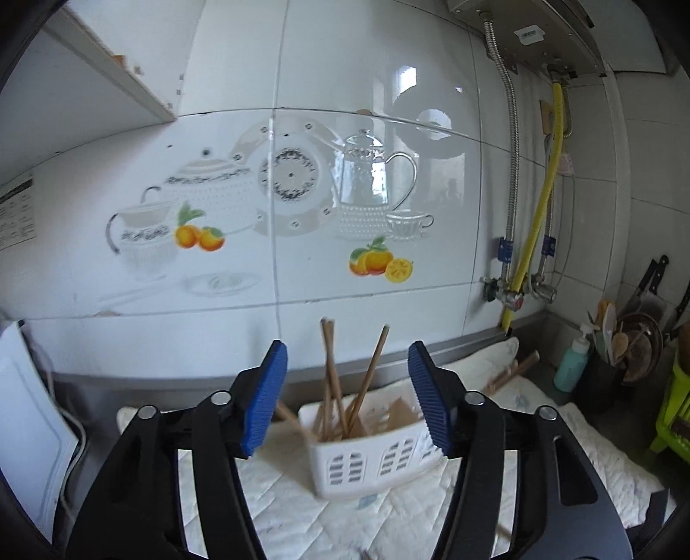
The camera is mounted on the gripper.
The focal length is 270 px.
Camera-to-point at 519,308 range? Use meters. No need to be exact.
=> 0.40 m.
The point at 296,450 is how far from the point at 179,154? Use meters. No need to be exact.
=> 0.44 m.
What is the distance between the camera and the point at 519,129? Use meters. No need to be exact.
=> 0.39 m.
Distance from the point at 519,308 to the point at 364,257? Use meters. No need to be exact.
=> 0.30 m.
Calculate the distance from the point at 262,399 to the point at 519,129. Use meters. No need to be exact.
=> 0.59 m.
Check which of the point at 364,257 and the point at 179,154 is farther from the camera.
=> The point at 364,257.
